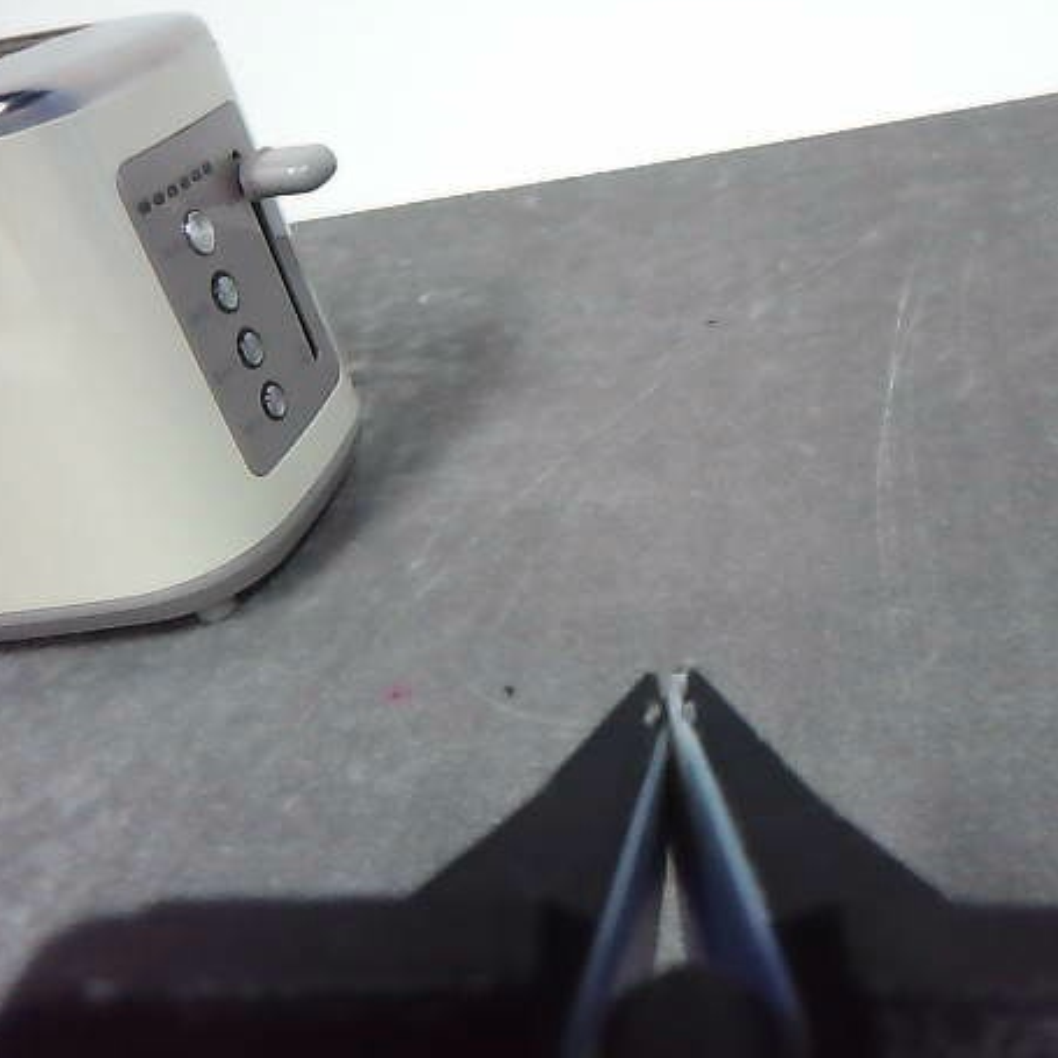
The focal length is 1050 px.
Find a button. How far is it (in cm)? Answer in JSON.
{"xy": [196, 222], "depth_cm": 33.8}
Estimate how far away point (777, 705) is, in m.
0.292
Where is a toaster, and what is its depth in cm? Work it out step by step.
Location: (138, 408)
Opposite edges: (133, 19), (133, 622)
Span in pixels = 622 - 19 = 603 px
True span ≈ 19.8 cm
Distance = focal length · true span / span in pixels = 1050 · 19.8 / 603 = 34.5 cm
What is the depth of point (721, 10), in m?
0.691
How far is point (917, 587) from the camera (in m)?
0.322
